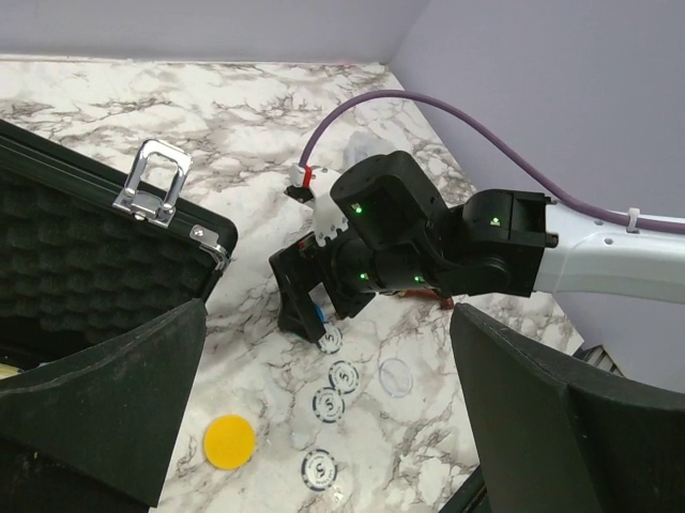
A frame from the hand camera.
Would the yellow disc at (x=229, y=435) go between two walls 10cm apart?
Yes.

